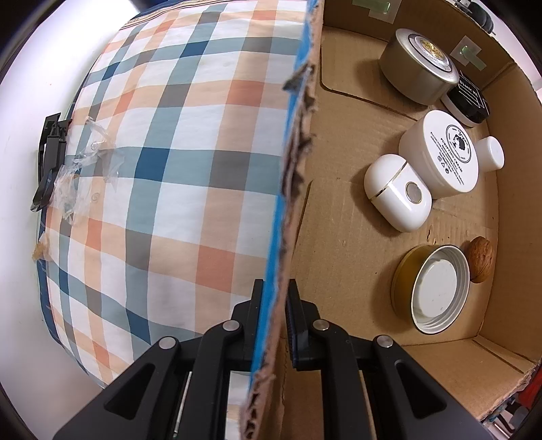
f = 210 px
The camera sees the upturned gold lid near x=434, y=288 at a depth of 11.2 centimetres.
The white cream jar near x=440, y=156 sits 10.5 centimetres from the camera.
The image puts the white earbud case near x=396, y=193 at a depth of 11.8 centimetres.
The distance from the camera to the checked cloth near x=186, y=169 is 15.8 centimetres.
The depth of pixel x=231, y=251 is 15.4 centimetres.
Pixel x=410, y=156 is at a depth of 12.5 centimetres.
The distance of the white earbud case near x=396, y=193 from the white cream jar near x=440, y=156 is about 5.0 centimetres.
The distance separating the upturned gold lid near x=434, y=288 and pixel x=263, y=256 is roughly 13.2 centimetres.
